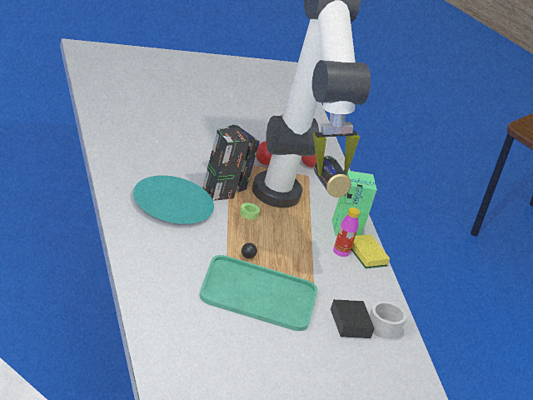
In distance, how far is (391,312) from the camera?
4389 mm

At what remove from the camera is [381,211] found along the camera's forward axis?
6003 millimetres

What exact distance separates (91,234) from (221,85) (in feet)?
2.271

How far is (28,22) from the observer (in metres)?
6.520

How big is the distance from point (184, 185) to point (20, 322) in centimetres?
74.1

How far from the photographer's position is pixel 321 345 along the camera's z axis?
13.917 feet

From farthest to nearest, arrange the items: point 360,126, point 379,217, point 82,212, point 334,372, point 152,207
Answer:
point 360,126
point 379,217
point 82,212
point 152,207
point 334,372

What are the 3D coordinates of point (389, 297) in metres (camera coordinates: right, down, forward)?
(0.327, 0.261, 4.481)

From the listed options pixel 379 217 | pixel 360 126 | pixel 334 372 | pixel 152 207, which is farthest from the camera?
pixel 360 126

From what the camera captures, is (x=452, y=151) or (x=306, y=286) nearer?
(x=306, y=286)

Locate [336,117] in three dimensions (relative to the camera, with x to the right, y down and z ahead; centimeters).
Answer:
(17.7, -21.1, 429.1)

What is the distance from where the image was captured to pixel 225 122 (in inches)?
197.62

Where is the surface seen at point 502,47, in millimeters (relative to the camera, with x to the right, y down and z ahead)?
(1025, -660, 7311)

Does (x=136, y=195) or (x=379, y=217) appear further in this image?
(x=379, y=217)

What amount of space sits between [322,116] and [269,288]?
958 millimetres

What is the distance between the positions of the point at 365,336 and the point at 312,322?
0.456 feet

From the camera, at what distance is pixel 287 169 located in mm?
4672

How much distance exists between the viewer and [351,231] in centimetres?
454.1

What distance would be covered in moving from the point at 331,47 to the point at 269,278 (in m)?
0.628

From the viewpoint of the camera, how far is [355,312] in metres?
4.330

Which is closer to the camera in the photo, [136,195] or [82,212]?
[136,195]

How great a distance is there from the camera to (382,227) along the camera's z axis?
5.920 meters

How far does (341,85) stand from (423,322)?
1.500 m
